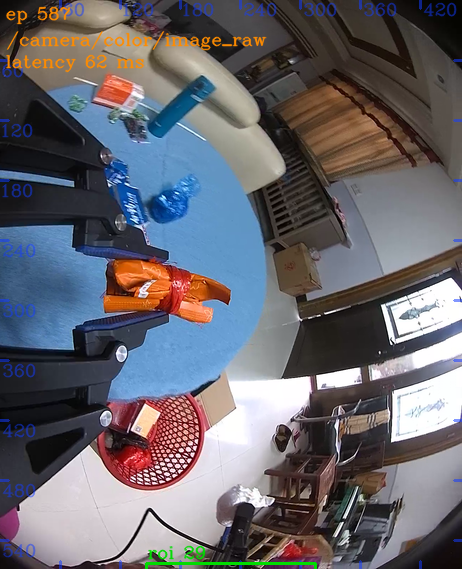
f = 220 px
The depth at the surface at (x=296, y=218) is 1.99 meters.
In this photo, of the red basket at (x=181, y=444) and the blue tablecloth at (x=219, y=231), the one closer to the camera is the red basket.
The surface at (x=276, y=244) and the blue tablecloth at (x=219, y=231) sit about 1.85 meters from each other.
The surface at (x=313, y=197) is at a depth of 1.88 meters.
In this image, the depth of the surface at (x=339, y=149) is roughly 2.27 meters.
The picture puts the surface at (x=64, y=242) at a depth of 0.26 meters.
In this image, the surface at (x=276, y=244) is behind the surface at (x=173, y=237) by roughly 1.85 meters.
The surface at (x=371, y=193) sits 2.01 meters from the camera.
